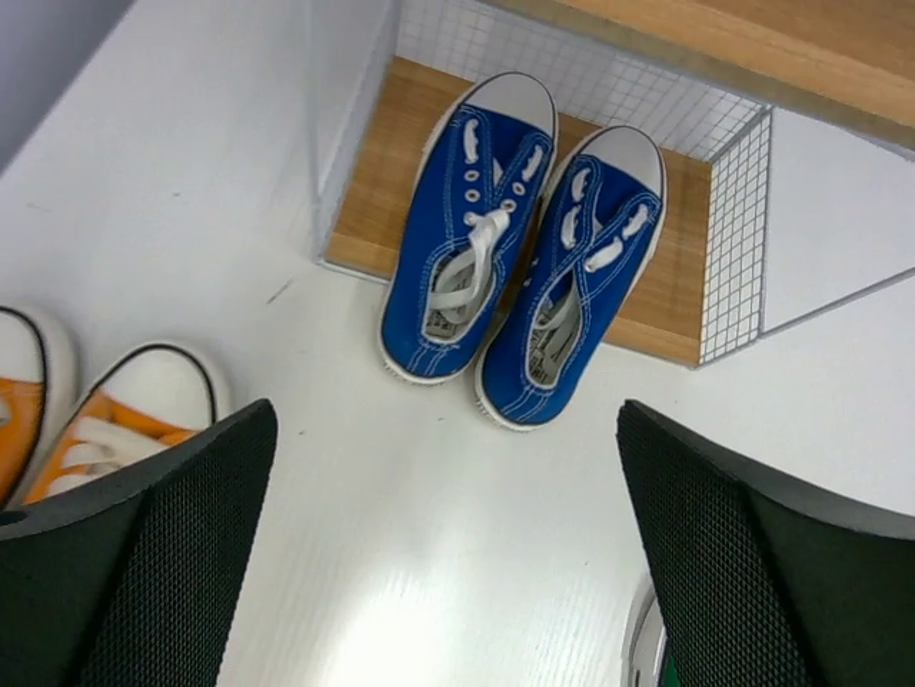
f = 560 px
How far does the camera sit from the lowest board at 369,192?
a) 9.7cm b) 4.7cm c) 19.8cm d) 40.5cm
d
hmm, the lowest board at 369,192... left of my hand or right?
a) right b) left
b
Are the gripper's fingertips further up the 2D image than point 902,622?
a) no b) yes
b
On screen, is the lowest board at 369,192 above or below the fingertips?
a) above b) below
a
